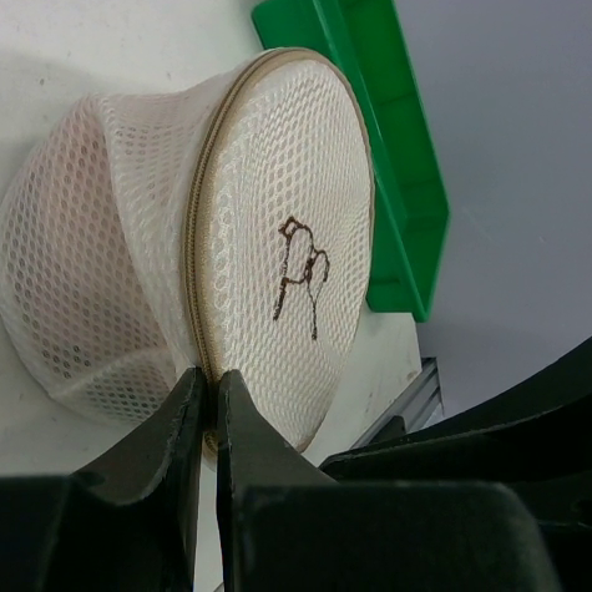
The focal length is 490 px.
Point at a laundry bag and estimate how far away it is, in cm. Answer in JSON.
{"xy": [180, 231], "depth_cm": 13.6}
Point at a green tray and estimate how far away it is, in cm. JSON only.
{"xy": [352, 28], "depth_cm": 58.8}
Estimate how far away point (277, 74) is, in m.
0.159
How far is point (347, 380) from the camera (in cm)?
49.7
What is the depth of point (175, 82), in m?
0.326
